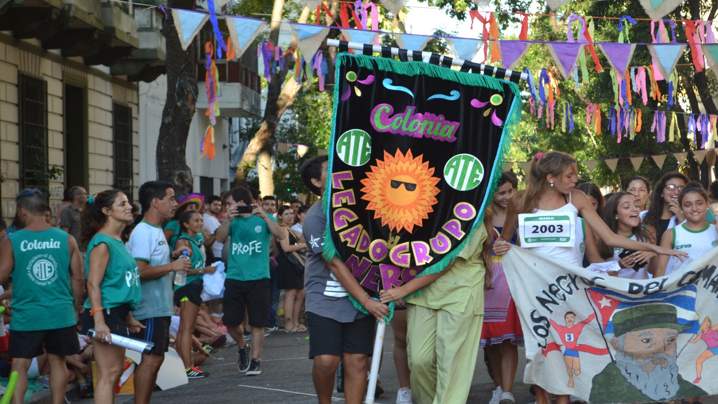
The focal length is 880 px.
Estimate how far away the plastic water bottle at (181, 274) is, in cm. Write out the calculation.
Edge pixels: (184, 250), (179, 286)
Real size ≈ 29.4 cm
Apparent size = √((184 - 179)² + (286 - 250)²) = 36 px
Distance from the camera = focal length · real size / apparent size = 880 · 29.4 / 36 = 718.7 cm
